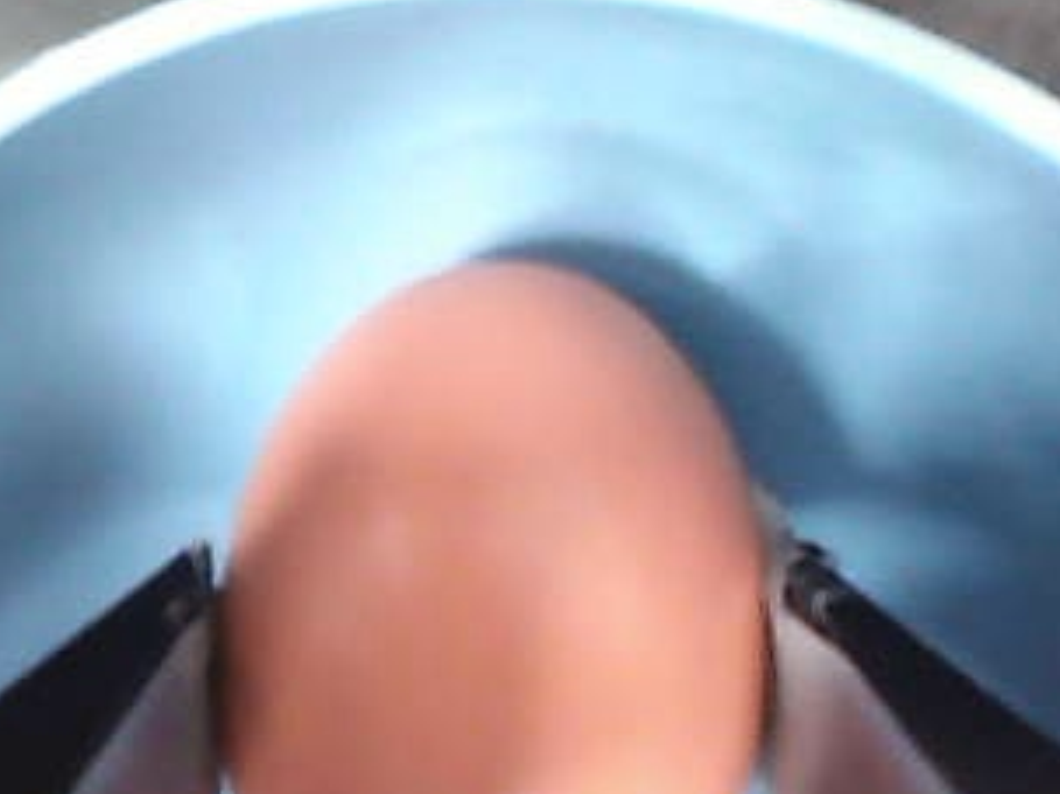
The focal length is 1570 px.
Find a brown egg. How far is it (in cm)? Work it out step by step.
Pixel: (495, 575)
Opposite edges: (222, 643), (764, 643)
Span in pixels = 764 - 222 = 542 px
Physical span ~ 4.1 cm
Depth = focal length * physical span / span in pixels = 1570 * 4.1 / 542 = 11.9 cm
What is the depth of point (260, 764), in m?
0.116
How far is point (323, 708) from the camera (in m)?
0.113
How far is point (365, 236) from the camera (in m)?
0.124
